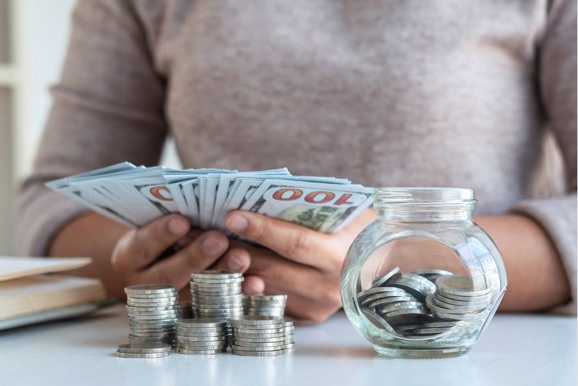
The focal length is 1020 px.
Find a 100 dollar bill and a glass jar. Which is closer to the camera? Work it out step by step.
100 dollar bill: at (310, 202), depth ≈ 57.7 cm
Glass jar: at (422, 274), depth ≈ 51.1 cm
Depths: 51.1 < 57.7
Closer to the camera: glass jar
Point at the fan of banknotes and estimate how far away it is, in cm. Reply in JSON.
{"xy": [216, 195], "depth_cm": 57.0}
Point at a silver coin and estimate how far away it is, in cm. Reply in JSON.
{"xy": [257, 344], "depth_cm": 52.6}
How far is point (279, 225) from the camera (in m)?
0.598
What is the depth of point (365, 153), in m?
0.822
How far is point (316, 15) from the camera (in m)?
0.837
